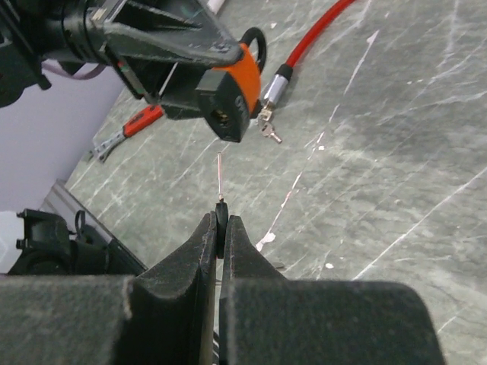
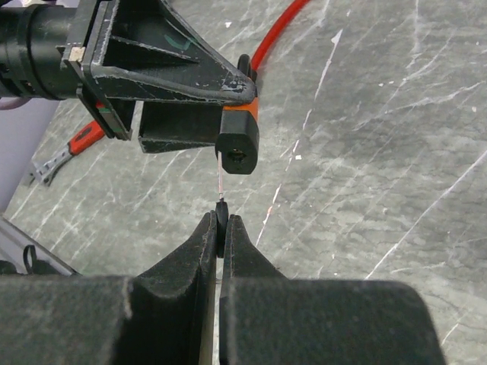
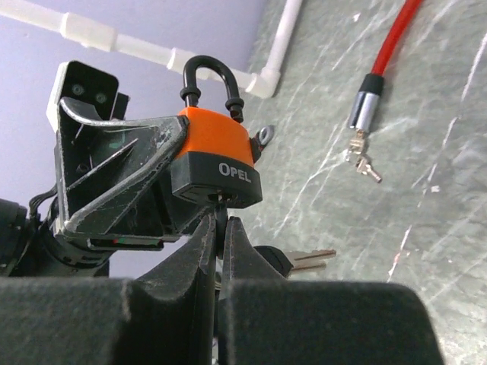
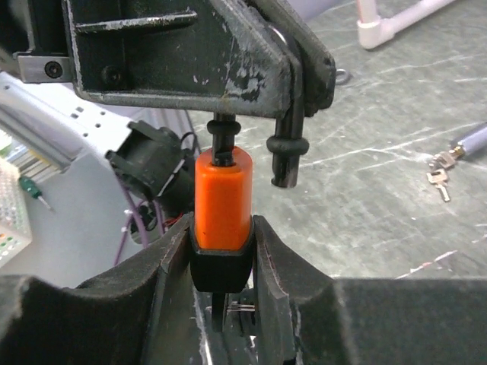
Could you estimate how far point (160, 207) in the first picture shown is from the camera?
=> The photo places point (160, 207) in the first picture shown at a depth of 0.517 m.
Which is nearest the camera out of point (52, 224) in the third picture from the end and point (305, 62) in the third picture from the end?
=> Checking point (52, 224) in the third picture from the end against point (305, 62) in the third picture from the end, the one with less depth is point (305, 62) in the third picture from the end.
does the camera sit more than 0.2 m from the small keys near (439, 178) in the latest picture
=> Yep.
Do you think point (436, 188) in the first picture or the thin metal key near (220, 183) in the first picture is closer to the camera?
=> Of point (436, 188) in the first picture and the thin metal key near (220, 183) in the first picture, nearest the camera position is point (436, 188) in the first picture.
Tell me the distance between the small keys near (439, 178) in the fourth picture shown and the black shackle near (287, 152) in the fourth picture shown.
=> Between the small keys near (439, 178) in the fourth picture shown and the black shackle near (287, 152) in the fourth picture shown, the distance is 0.367 m.
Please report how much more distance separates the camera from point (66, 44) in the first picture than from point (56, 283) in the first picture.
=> The extra depth of point (66, 44) in the first picture over point (56, 283) in the first picture is 0.222 m.
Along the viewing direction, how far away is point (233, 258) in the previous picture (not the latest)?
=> From the lens, point (233, 258) in the previous picture (not the latest) is about 0.092 m away.
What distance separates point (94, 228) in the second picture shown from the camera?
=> The range from the camera to point (94, 228) in the second picture shown is 0.493 m.
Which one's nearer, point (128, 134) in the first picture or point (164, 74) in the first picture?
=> In the comparison between point (128, 134) in the first picture and point (164, 74) in the first picture, the closer to the camera is point (164, 74) in the first picture.
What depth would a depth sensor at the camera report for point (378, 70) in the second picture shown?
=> The z-distance from the camera to point (378, 70) in the second picture shown is 0.378 m.
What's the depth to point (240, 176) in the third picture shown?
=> From where the picture was taken, point (240, 176) in the third picture shown is about 0.151 m away.
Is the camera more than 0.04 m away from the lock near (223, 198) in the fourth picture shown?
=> Yep.
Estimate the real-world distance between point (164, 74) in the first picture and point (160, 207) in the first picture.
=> The estimated distance from point (160, 207) in the first picture to point (164, 74) in the first picture is 0.302 m.
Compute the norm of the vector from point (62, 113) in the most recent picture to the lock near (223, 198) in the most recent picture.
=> The distance from point (62, 113) in the most recent picture to the lock near (223, 198) in the most recent picture is 0.366 m.
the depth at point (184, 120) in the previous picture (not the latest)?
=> From where the picture was taken, point (184, 120) in the previous picture (not the latest) is about 0.147 m away.
